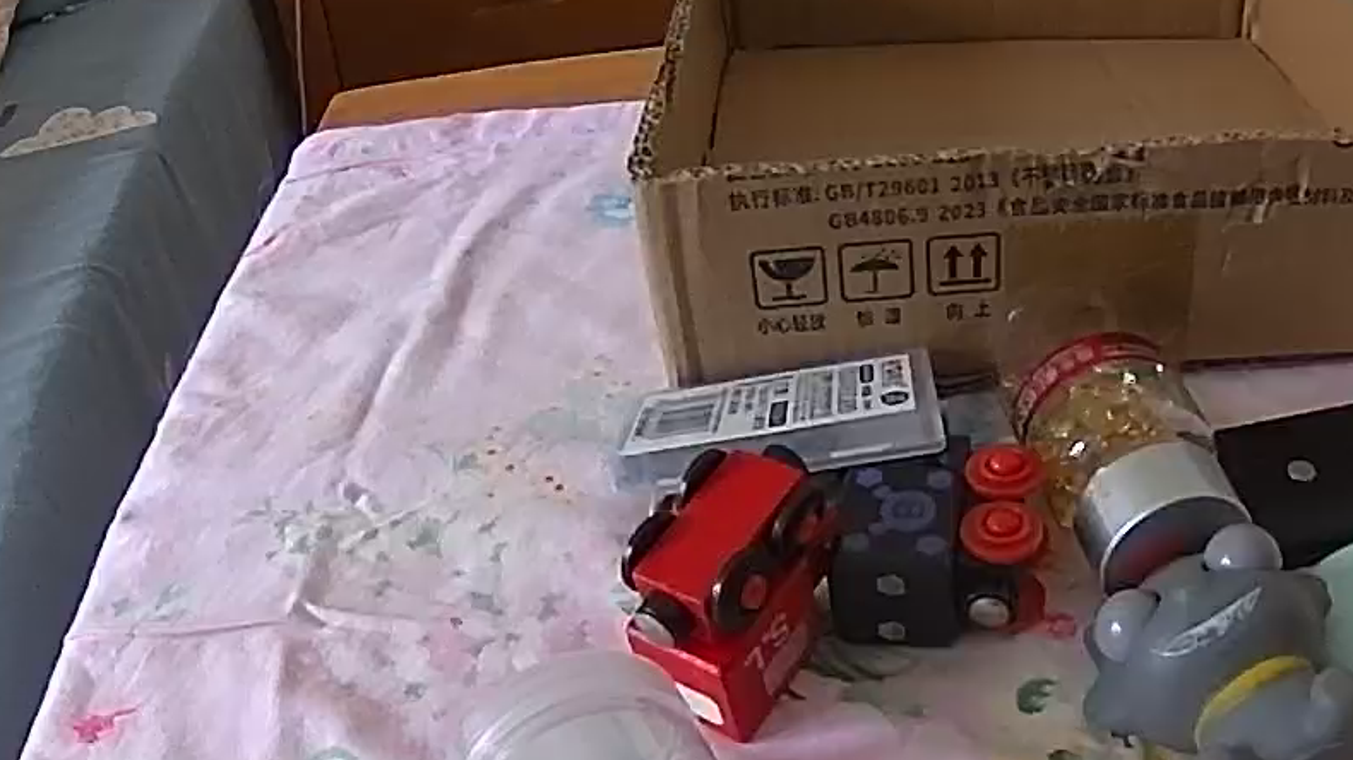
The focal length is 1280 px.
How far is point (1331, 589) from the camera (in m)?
0.286
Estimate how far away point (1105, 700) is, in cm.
27.6
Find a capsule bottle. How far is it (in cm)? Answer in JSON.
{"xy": [1115, 444], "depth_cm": 29.9}
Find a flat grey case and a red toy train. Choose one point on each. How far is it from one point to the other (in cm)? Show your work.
Flat grey case: pixel (786, 401), depth ≈ 34.1 cm
Red toy train: pixel (727, 589), depth ≈ 26.2 cm
Gap in the image plane ≈ 4.5 cm
Depth gap = 34.1 − 26.2 = 7.9 cm
Total distance = √(gap in the image plane² + depth gap²) = √(4.5² + 7.9²) = 9.1 cm
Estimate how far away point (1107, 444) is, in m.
0.300
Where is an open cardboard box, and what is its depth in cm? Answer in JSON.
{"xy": [1064, 255], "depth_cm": 34.8}
